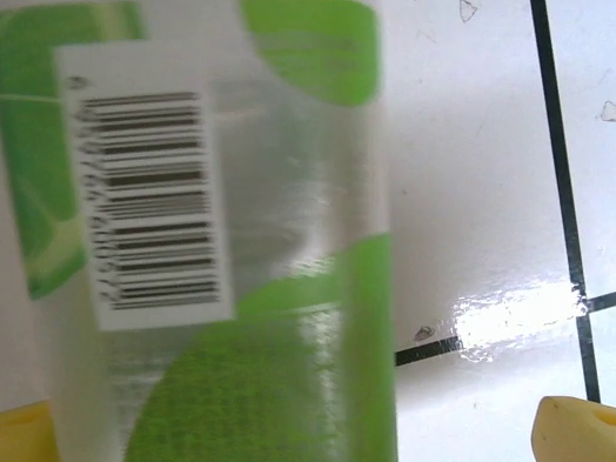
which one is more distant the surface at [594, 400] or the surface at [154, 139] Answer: the surface at [594, 400]
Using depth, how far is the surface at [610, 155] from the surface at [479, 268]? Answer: 46 mm
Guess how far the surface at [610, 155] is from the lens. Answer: 121 mm
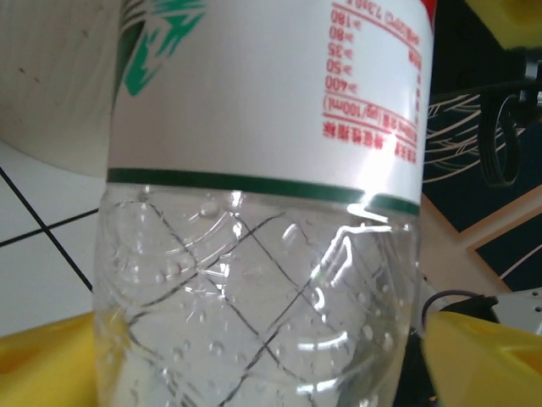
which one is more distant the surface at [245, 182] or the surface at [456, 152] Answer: the surface at [456, 152]
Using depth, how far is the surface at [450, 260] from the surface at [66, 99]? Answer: 700 mm
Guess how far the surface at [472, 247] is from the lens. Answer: 651 mm
